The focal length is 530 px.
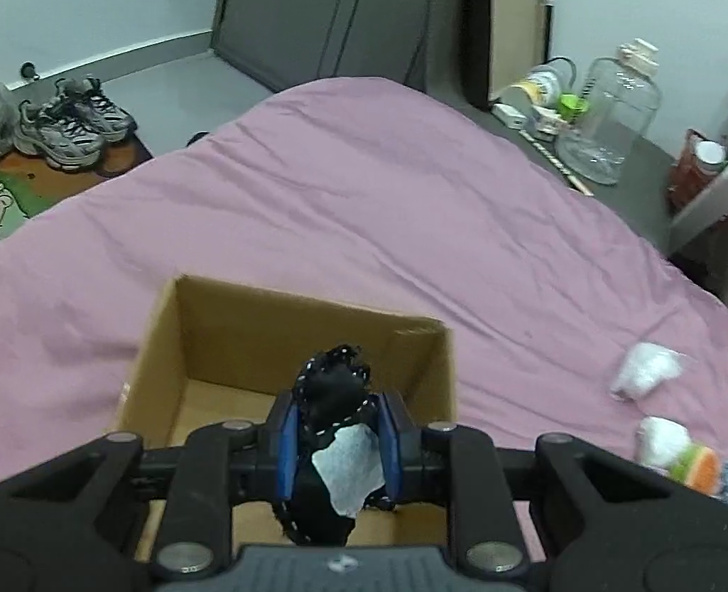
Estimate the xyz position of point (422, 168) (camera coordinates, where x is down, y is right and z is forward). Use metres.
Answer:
(-0.134, 0.062, 0.546)

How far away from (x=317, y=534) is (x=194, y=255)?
315 millimetres

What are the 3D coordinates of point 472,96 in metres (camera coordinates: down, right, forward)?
(-0.318, 0.176, 0.794)

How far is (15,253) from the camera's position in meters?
0.35

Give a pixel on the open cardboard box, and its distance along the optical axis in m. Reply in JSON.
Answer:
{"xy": [204, 343], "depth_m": 0.303}

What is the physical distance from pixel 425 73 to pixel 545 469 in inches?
29.19

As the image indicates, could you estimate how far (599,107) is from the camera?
695mm

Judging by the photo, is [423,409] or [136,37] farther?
[136,37]

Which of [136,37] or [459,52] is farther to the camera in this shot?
[136,37]

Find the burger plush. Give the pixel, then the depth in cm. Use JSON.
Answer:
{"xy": [694, 457], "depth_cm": 33.2}

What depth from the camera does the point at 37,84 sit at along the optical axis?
3.467 ft

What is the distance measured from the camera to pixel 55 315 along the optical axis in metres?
0.32

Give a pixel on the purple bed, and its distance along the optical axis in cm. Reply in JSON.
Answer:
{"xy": [346, 201], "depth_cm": 48.4}

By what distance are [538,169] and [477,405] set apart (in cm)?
36.3

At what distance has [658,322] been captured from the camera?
0.49 m

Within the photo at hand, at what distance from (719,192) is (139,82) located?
1447 millimetres

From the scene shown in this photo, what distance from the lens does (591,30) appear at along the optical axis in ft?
3.03

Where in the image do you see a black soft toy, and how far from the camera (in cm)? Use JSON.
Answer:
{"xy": [329, 407], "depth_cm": 13.2}

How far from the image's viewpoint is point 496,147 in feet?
2.03

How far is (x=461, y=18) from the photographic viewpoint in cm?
72.4

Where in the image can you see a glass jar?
(609, 123)

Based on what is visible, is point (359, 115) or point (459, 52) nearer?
point (359, 115)
